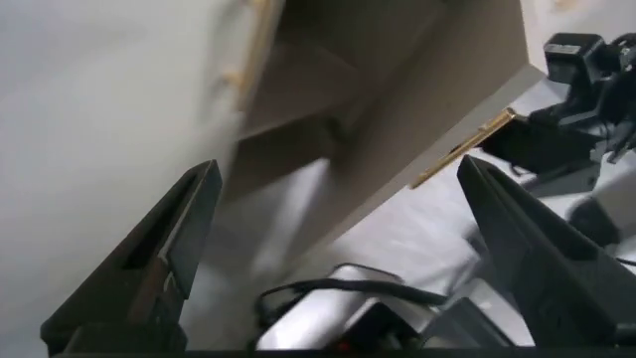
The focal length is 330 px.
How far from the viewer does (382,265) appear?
3.195 ft

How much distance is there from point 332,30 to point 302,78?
19.2 cm

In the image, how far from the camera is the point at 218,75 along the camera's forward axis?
31.0cm

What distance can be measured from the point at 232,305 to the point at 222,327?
52 millimetres

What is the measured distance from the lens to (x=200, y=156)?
17.50 inches

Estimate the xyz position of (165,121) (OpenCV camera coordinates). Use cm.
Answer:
(-15.6, -6.1, 32.3)

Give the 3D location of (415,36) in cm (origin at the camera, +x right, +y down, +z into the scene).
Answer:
(18.1, -27.4, 60.2)

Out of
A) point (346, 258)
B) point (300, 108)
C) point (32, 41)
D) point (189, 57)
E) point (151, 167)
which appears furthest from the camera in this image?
point (346, 258)

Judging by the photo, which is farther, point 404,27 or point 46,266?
point 404,27

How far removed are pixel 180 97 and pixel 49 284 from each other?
0.39 meters

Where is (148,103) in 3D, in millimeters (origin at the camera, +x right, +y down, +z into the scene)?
(-151, -69, 282)

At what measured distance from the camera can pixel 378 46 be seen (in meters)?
0.67

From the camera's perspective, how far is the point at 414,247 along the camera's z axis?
1048 millimetres

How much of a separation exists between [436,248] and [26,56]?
3.627ft

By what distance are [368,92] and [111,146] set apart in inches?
21.44

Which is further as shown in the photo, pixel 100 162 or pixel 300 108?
pixel 300 108

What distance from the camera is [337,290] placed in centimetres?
61.3

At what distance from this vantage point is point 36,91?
0.20 meters

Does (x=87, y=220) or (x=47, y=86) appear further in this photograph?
(x=87, y=220)

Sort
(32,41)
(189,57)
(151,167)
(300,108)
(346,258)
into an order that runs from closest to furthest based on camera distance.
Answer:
1. (32,41)
2. (189,57)
3. (151,167)
4. (300,108)
5. (346,258)

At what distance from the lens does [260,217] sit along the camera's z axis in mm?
891

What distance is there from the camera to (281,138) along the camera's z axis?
2.922ft
